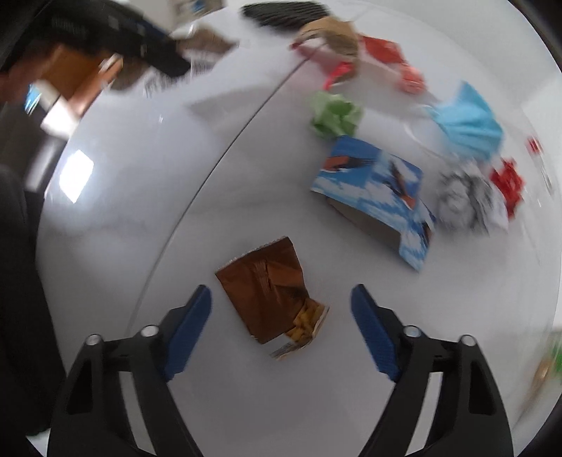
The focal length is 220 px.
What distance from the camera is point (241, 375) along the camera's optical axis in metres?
0.120

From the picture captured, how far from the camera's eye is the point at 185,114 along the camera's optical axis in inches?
6.25

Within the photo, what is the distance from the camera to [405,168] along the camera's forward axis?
0.116m

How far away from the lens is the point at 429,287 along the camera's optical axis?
0.441ft

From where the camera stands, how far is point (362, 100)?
16.8 centimetres

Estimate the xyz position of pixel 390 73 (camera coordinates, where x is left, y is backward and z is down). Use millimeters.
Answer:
(-131, -183, -189)

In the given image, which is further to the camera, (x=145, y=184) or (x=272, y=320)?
(x=145, y=184)

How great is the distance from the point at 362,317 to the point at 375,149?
0.335ft

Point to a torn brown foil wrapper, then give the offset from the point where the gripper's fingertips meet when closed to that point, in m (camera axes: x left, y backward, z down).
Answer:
[270, 292], offset (0.007, 0.010, -0.002)

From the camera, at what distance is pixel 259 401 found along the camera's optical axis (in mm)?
116

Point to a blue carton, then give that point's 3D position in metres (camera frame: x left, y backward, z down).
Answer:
(379, 197), at (-0.057, -0.114, -0.020)

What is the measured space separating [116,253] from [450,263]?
0.269m

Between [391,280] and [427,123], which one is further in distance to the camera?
[427,123]

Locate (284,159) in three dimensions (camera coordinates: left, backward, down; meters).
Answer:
(-0.003, -0.151, -0.052)

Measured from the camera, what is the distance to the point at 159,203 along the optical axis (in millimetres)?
142

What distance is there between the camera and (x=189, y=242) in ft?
0.448

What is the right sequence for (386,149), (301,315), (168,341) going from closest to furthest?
(168,341) → (301,315) → (386,149)

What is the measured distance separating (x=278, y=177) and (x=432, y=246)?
0.131 metres
